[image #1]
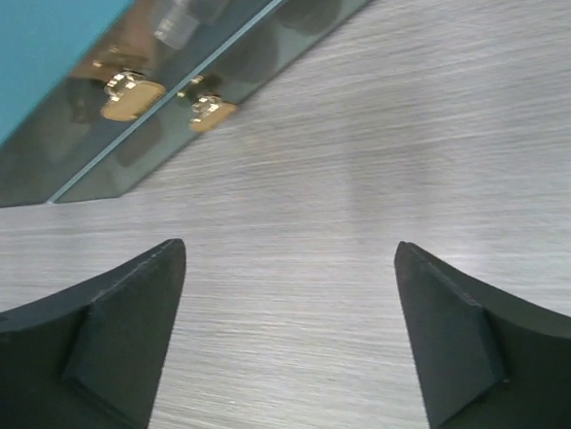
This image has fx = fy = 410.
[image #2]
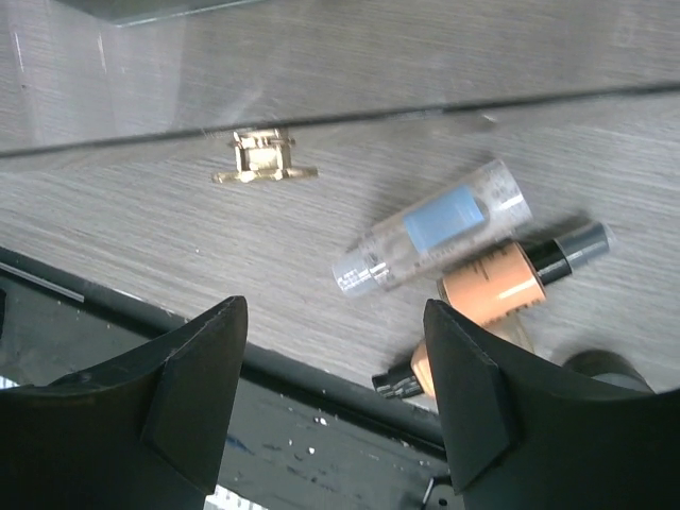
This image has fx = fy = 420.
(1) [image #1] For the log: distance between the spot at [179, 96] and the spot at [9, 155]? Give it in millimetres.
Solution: I'd say 113 mm.
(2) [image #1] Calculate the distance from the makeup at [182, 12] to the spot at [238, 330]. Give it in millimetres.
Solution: They're about 273 mm apart.
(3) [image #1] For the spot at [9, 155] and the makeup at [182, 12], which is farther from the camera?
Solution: The spot at [9, 155], by depth.
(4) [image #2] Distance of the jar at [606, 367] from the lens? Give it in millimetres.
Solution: 234 mm.
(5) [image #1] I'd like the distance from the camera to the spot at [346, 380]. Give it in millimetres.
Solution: Depth: 336 mm.
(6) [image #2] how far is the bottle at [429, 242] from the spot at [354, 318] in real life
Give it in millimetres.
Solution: approx 90 mm
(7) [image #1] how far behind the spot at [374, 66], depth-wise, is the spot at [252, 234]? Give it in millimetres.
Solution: 64 mm behind.
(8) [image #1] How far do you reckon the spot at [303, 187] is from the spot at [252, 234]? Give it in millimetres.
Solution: Approximately 66 mm.
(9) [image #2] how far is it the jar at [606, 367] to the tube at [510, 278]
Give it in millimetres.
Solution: Just about 78 mm.
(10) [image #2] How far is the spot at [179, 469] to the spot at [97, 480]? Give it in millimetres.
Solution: Approximately 26 mm.
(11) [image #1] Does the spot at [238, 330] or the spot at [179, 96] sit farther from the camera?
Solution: Farther: the spot at [238, 330]
